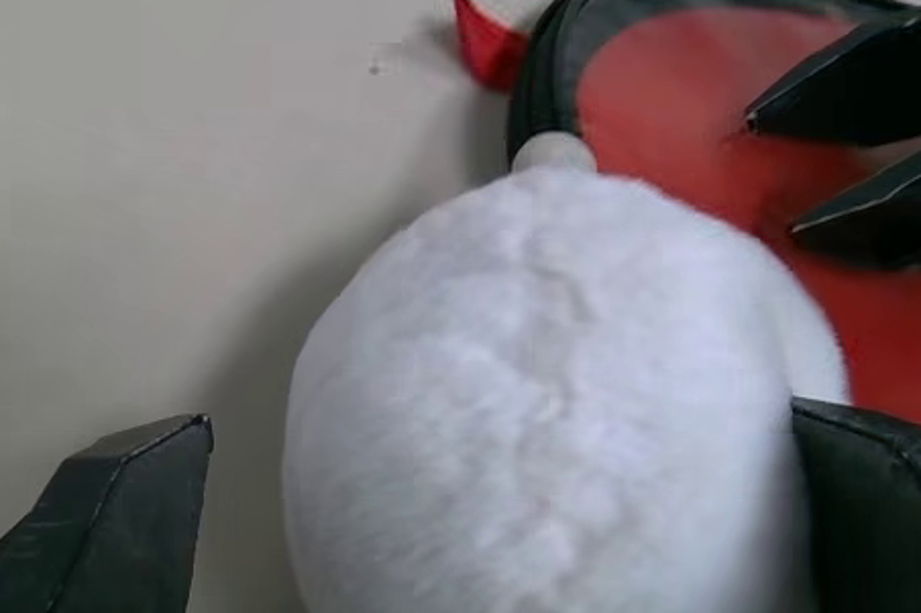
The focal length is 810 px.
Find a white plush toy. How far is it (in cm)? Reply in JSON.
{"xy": [553, 481], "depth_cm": 7.8}
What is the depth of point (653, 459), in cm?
8.0
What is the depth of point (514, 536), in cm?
7.7
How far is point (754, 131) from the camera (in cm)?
18.2
